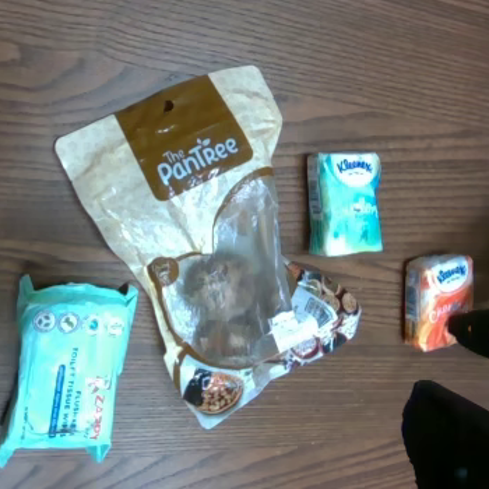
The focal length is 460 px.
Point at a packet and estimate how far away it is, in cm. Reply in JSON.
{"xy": [76, 316], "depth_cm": 29.4}
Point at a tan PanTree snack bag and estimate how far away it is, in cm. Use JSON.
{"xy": [168, 166], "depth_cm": 28.5}
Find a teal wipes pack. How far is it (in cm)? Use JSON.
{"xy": [342, 173], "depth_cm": 32.3}
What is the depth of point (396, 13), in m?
0.35
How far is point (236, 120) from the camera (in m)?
0.29
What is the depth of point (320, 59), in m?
0.34
